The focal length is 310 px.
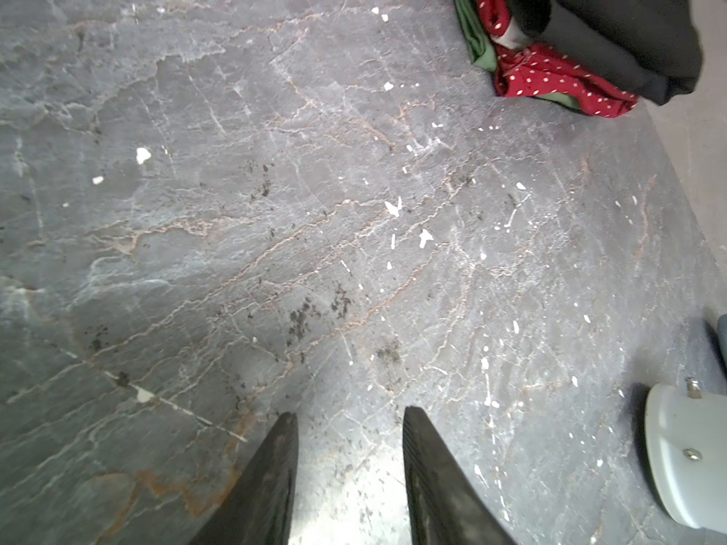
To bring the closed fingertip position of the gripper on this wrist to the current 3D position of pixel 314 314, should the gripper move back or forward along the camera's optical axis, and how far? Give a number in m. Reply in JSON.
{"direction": "forward", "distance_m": 0.031}

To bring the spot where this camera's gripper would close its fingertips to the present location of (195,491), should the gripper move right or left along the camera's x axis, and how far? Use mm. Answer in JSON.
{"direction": "left", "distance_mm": 49}

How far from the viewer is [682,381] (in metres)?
0.293

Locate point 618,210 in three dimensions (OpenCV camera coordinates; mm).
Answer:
(252, -58, 310)

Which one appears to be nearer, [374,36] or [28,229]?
[28,229]

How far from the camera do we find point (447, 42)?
0.225 metres

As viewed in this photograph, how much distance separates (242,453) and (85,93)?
0.131 meters

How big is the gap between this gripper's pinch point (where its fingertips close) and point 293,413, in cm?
2.9

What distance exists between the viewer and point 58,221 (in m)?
0.092

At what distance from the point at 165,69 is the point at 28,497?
0.455 feet

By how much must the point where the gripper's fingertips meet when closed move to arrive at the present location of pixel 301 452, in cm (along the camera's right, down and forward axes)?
(-1.9, 1.5, 1.7)

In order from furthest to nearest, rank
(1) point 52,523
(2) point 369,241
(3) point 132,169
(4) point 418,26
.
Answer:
1. (4) point 418,26
2. (2) point 369,241
3. (3) point 132,169
4. (1) point 52,523

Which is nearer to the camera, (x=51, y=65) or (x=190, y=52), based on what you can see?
(x=51, y=65)

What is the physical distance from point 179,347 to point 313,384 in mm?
50

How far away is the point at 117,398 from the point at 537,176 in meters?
0.285

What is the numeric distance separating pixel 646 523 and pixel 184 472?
0.286 metres

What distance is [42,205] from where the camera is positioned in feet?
0.298

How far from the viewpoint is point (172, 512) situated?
0.303 feet

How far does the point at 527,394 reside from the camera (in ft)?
0.602

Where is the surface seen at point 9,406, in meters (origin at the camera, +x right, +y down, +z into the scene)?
(-0.095, 0.034, 0.079)

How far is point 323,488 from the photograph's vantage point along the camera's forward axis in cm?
11.6

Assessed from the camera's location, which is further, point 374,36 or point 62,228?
point 374,36

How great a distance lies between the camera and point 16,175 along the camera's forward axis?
8.9 cm

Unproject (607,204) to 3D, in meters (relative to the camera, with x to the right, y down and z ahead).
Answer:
(0.234, -0.062, 0.301)

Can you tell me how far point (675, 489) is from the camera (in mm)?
213

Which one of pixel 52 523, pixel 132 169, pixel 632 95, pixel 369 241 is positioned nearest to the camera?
pixel 52 523
